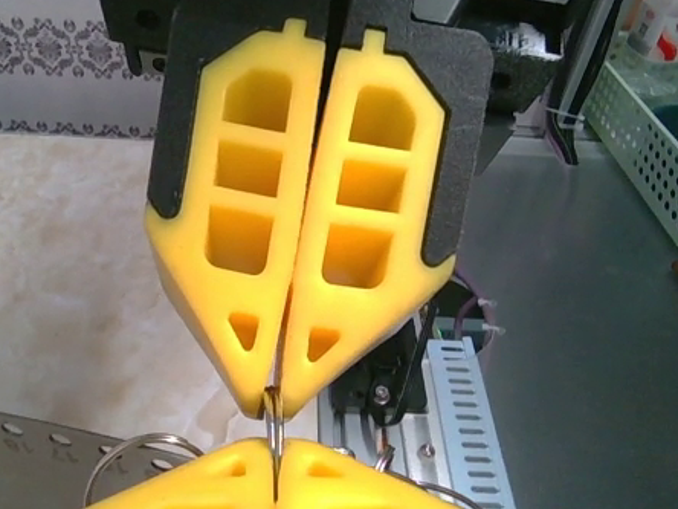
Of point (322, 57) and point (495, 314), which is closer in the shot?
point (322, 57)

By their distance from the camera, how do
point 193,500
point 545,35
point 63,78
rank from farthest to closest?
1. point 63,78
2. point 545,35
3. point 193,500

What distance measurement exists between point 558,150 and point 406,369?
0.394m

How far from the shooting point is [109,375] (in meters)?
0.443

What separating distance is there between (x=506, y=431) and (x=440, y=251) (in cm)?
38.8

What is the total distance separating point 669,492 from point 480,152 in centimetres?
38.6

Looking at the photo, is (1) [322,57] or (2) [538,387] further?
(2) [538,387]

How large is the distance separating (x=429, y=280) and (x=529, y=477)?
0.377 meters

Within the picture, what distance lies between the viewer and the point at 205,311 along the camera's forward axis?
0.316 feet

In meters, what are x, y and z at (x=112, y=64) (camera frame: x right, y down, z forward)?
(-0.267, -0.224, 0.681)

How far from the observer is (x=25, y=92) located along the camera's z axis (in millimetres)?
697

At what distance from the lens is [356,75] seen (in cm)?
10.1

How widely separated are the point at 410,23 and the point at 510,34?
4.0 centimetres

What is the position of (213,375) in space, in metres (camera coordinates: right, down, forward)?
(-0.097, 0.093, 0.455)

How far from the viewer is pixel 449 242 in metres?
0.102

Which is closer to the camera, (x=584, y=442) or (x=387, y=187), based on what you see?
(x=387, y=187)

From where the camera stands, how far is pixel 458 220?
0.336 ft

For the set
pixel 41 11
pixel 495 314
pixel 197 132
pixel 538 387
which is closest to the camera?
pixel 197 132

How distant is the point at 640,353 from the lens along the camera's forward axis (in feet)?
1.710

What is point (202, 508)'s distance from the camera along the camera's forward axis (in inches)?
2.80

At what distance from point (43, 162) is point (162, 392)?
0.333 m

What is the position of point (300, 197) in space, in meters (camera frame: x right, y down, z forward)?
(-0.007, -0.009, 0.099)

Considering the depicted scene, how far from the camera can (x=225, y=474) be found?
7.9cm
